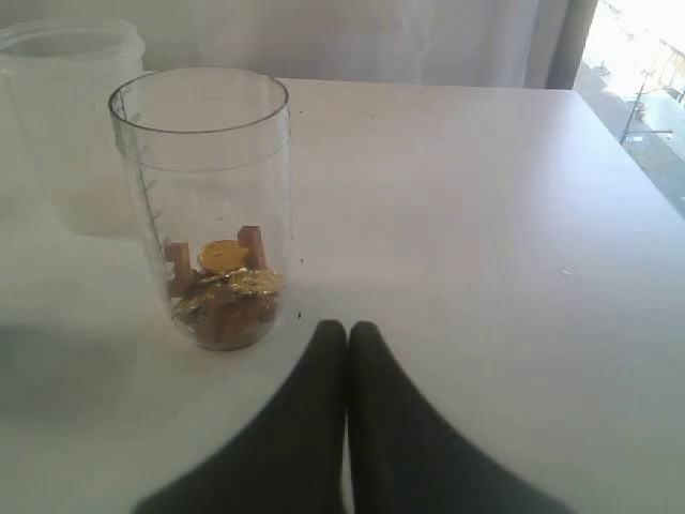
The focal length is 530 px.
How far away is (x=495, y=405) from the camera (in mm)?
309

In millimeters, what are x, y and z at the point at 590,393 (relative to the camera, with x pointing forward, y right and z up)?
(318, 149, -94)

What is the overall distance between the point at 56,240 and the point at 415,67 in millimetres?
551

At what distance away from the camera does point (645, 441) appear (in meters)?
0.292

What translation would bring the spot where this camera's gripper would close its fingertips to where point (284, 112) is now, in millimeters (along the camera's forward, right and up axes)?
(144, -30, 95)

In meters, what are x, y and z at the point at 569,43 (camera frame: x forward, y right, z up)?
(0.831, 0.357, 0.300)

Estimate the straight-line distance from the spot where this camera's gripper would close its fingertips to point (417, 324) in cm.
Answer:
24.6

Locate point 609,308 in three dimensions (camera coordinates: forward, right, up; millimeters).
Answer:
(378, 191, -52)

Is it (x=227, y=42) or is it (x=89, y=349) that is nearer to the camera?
(x=89, y=349)

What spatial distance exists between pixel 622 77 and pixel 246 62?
1.432 meters

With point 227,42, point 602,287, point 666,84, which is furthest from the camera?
point 666,84

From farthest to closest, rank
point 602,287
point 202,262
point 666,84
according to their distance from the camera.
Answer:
point 666,84
point 602,287
point 202,262

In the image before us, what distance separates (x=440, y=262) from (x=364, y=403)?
33.9 cm

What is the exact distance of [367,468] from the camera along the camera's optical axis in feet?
0.224

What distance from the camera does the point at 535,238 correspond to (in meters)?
0.445

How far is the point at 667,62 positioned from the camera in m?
1.612

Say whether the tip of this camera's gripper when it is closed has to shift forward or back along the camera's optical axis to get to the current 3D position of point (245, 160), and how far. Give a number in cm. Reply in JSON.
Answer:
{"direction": "forward", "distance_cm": 13.3}

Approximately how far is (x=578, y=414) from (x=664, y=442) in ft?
0.147

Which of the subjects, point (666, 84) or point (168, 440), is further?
point (666, 84)

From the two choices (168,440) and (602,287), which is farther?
(602,287)

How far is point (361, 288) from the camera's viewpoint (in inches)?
15.25

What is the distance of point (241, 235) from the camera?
27.8 centimetres

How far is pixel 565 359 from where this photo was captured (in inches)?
13.31

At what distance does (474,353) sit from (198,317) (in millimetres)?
174

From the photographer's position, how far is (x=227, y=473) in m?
0.063

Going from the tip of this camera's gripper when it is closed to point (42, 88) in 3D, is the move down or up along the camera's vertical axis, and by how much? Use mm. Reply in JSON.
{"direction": "up", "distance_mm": 133}

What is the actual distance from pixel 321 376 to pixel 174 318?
0.249 metres
